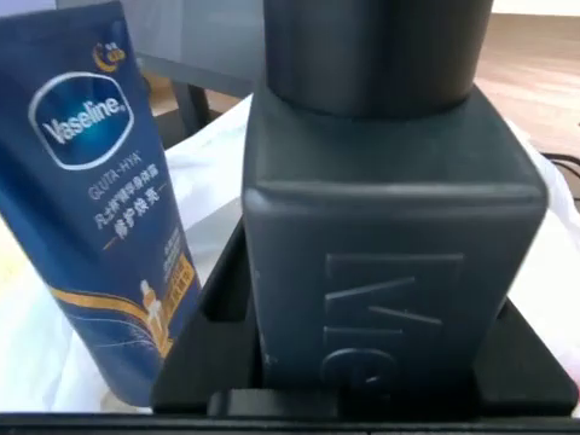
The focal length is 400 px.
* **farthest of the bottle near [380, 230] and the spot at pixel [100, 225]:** The spot at pixel [100, 225]
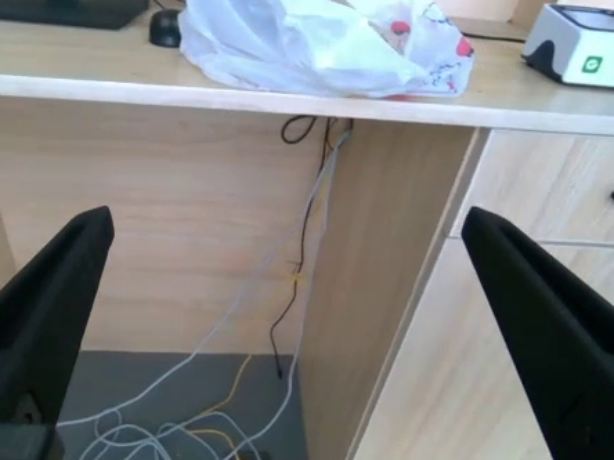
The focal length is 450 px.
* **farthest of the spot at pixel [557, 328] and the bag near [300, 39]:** The bag near [300, 39]
